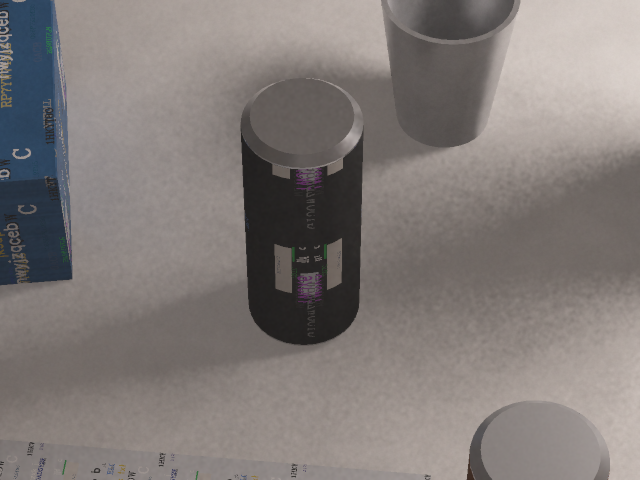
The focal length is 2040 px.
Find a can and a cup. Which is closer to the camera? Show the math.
Can: at (302, 209), depth ≈ 88.2 cm
Cup: at (446, 71), depth ≈ 99.1 cm
Comparison: 88.2 < 99.1
Answer: can
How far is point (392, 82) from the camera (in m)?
1.034
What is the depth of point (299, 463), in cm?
92.2
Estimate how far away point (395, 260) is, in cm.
99.7
